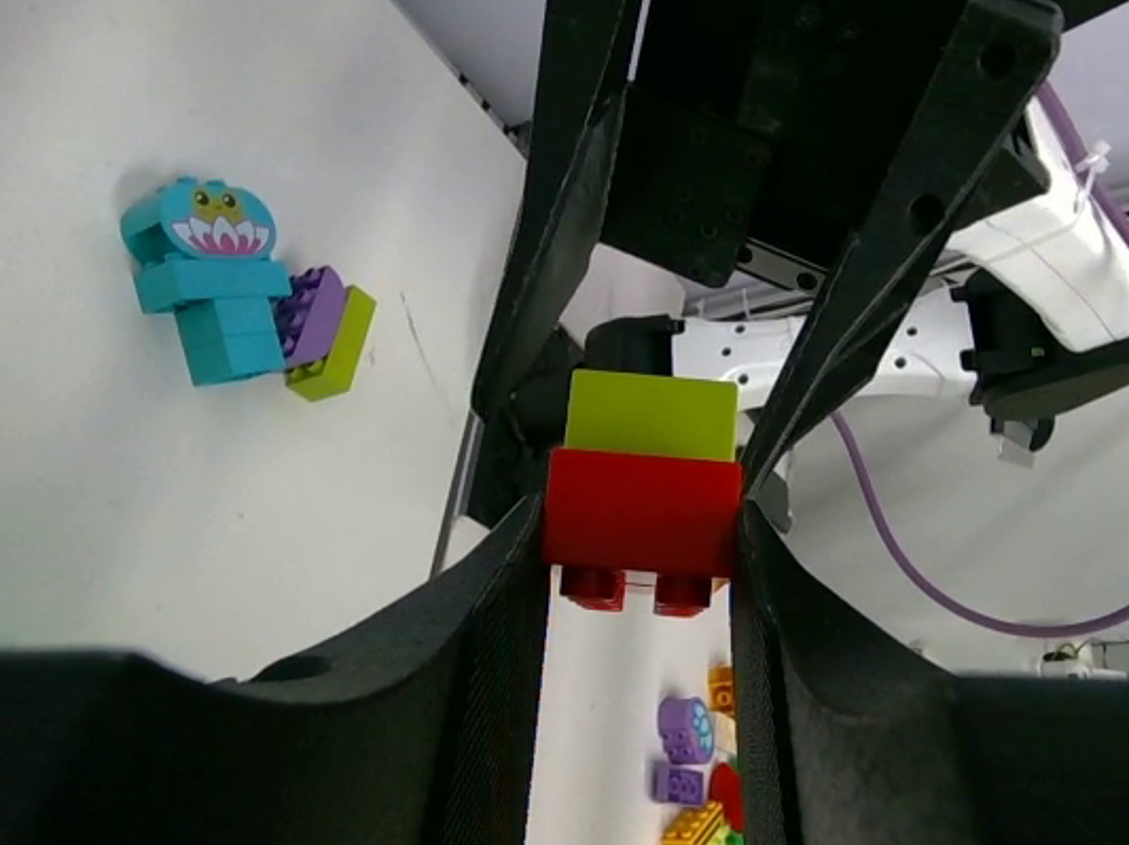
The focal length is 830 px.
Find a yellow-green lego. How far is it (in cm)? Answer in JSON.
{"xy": [653, 414], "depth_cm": 15.4}
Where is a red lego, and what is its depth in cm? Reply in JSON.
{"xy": [642, 513], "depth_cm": 13.4}
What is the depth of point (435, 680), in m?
0.07
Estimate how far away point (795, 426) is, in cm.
19.2
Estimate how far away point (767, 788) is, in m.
0.09
